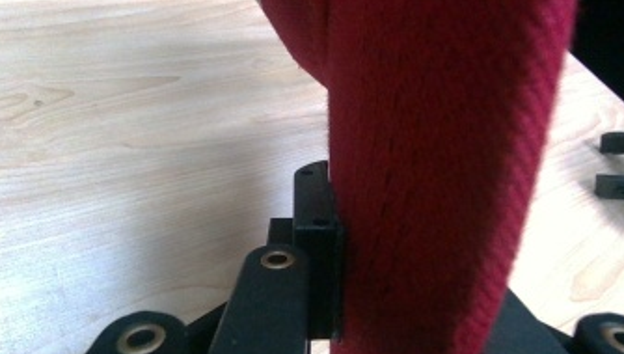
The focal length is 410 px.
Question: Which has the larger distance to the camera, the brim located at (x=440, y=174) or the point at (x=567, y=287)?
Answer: The point at (x=567, y=287) lies farther out.

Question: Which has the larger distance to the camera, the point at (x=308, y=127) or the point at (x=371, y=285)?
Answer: The point at (x=308, y=127) lies farther out.

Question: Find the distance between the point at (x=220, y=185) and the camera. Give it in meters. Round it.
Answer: Close to 0.26 m.

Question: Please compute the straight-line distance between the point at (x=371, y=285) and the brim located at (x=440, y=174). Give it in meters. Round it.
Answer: Somewhere around 0.03 m.

